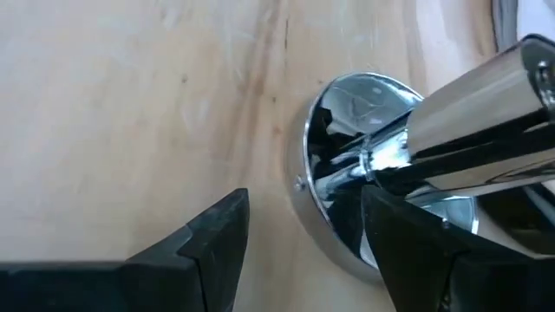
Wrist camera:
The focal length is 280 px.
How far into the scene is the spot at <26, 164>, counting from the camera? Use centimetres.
8.7 centimetres
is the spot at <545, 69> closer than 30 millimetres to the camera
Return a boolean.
False
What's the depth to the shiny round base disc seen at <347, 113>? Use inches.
5.3 inches
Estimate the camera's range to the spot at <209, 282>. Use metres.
0.066 metres
